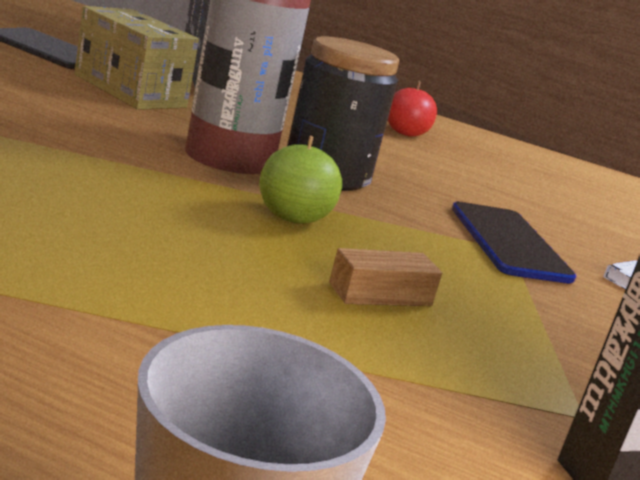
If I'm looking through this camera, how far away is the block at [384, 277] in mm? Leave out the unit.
601

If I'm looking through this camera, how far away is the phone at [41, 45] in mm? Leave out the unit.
1038

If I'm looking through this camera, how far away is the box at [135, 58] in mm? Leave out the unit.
902

